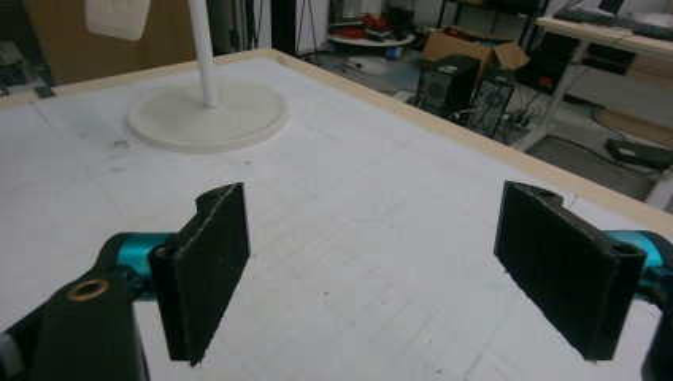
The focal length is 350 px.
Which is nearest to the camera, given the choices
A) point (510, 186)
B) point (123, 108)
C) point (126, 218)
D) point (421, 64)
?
point (510, 186)

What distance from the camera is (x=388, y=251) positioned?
305mm

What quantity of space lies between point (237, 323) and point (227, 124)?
10.93 inches

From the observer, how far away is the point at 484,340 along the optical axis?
24.5 centimetres

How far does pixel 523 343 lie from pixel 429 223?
129 millimetres

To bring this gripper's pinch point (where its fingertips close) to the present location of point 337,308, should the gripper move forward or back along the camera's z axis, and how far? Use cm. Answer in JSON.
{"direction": "forward", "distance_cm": 14.4}

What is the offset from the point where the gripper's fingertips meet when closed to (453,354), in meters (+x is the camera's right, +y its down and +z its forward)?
(0.071, 0.106, 0.122)

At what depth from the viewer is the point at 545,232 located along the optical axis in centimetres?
8.0

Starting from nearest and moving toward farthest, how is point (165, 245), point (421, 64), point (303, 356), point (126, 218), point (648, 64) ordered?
point (165, 245) < point (303, 356) < point (126, 218) < point (648, 64) < point (421, 64)

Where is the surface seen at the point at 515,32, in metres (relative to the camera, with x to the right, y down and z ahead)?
(1.441, -1.270, 2.762)

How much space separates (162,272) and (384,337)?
20.8 cm

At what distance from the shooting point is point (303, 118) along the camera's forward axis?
497mm

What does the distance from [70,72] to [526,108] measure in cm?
249.9

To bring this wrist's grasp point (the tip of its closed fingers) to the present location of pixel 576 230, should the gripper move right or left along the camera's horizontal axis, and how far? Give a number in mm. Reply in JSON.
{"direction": "right", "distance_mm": 41}

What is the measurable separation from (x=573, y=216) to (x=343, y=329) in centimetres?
19.7

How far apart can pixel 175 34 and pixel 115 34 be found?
160.2 centimetres

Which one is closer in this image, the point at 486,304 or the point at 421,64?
the point at 486,304

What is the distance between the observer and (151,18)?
5.120ft

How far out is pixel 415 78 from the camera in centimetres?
259.3

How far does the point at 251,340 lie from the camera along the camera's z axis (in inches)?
9.11

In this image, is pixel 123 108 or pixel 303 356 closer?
pixel 303 356

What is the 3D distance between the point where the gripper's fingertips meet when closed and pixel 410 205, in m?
0.256

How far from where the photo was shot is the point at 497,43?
8.268 ft

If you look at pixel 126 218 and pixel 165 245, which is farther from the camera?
pixel 126 218

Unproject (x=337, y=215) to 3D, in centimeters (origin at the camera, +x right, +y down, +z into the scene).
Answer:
(0.1, 2.5, 33.8)

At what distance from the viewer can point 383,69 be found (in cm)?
269.9

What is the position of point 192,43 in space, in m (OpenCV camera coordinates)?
(-0.730, -0.745, 1.746)
